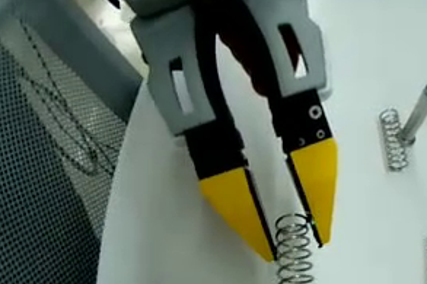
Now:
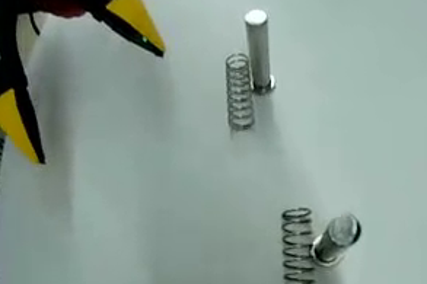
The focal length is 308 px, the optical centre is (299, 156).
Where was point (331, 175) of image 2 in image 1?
out of view
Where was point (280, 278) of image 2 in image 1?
out of view
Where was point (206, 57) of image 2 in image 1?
[357, 104]
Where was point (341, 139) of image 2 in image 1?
out of view
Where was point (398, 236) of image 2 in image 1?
out of view
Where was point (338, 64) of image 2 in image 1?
out of view
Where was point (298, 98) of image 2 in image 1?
out of view
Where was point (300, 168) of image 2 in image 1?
out of view
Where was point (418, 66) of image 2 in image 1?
out of view
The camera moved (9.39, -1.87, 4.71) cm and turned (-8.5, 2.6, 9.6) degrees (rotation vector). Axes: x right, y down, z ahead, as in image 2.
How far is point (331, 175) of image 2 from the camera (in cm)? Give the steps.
Same point in image 1: out of view, so can't triangulate
Depth by eye ≈ 17.0 cm
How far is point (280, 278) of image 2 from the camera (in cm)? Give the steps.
Same point in image 1: out of view, so can't triangulate
Depth by eye ≈ 14.6 cm
